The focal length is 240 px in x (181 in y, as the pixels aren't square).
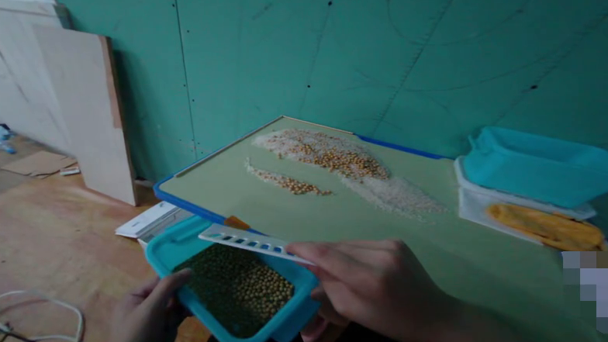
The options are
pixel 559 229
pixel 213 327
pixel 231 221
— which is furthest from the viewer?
pixel 559 229

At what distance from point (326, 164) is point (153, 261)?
0.342 meters

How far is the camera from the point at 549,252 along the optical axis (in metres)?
0.384

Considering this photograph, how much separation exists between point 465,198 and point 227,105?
674 millimetres

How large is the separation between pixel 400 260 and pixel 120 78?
1106 mm

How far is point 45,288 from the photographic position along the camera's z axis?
80.6 centimetres

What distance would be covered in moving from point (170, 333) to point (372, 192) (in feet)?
1.172

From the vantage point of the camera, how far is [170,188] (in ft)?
1.161

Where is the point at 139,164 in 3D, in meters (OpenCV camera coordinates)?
(-0.921, -0.047, 1.248)

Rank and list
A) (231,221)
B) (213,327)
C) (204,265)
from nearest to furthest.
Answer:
(213,327) < (231,221) < (204,265)

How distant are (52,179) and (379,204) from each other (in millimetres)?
1787

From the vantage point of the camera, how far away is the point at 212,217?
32.9 centimetres

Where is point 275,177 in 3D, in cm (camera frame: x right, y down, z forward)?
(-5.1, 1.4, 41.2)

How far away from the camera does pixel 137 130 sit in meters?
1.021

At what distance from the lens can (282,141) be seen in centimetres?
51.0

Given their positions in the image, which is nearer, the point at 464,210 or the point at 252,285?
the point at 252,285

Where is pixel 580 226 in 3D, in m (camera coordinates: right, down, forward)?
(0.427, 0.114, 0.439)

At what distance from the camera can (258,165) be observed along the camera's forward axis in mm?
445

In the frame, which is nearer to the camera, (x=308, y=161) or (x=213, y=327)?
(x=213, y=327)

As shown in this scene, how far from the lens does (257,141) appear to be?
1.697 ft

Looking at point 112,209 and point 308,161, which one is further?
point 112,209

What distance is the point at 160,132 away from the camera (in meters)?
0.961

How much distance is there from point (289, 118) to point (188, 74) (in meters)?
0.374
